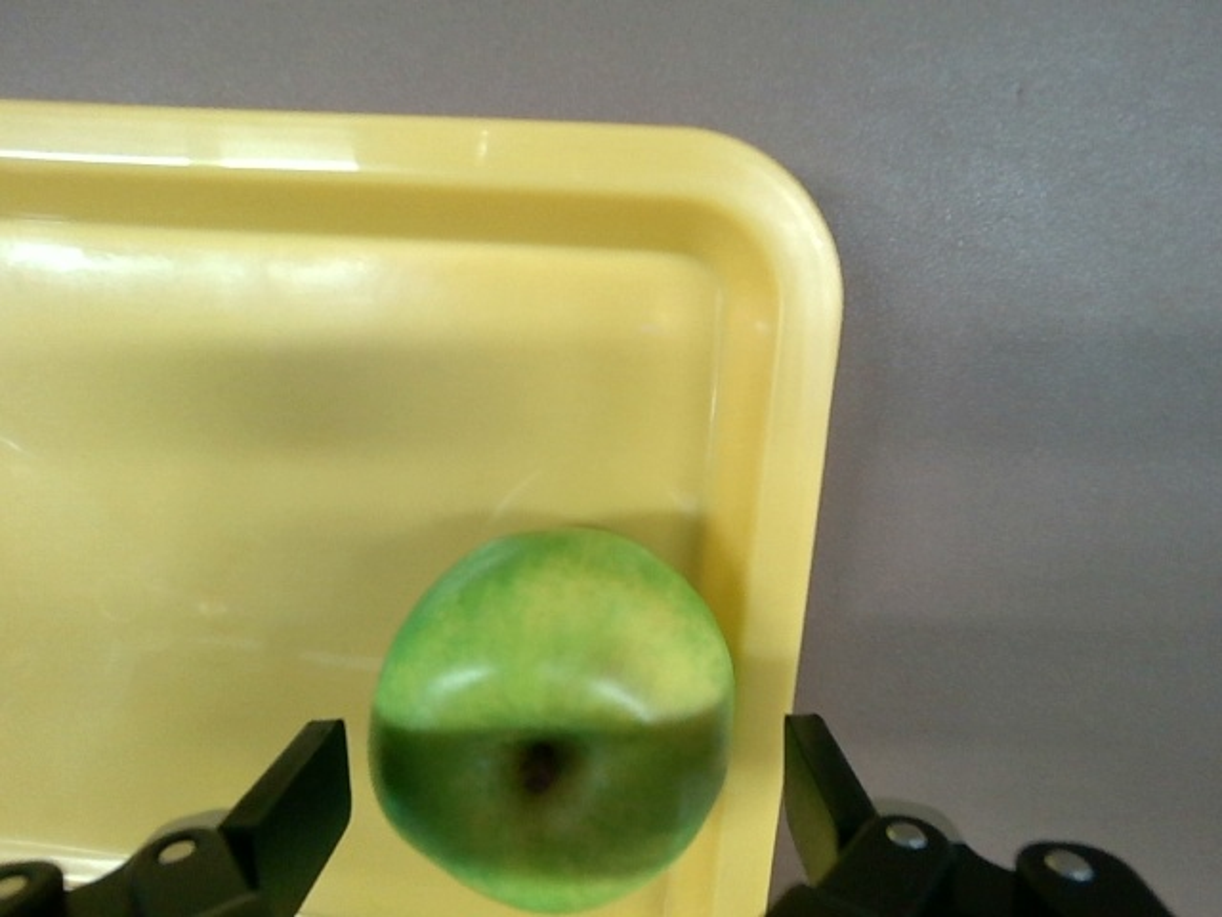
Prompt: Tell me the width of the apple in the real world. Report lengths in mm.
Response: 72mm

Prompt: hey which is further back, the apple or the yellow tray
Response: The yellow tray

